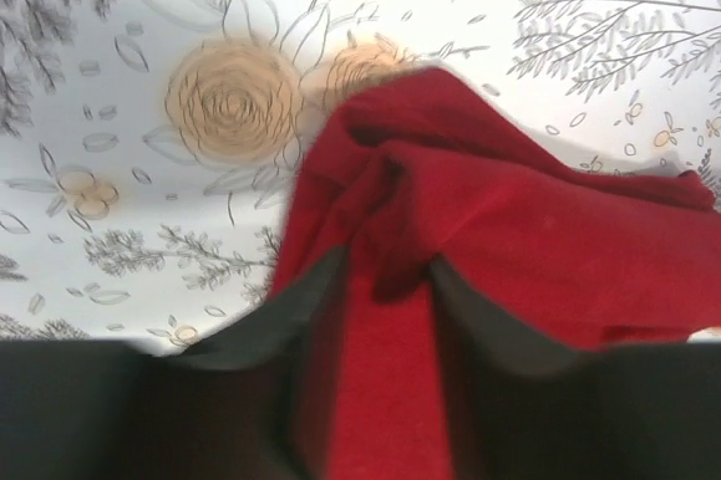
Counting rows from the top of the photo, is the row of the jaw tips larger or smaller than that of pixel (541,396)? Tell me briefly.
The row number is smaller for the jaw tips.
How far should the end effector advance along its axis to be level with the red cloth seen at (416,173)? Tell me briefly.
Approx. 0.7 in.
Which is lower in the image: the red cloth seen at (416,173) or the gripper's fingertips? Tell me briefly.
In the image, the gripper's fingertips appear lower than the red cloth seen at (416,173).
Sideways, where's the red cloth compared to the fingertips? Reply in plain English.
0.4 in to the right to line up with the red cloth.
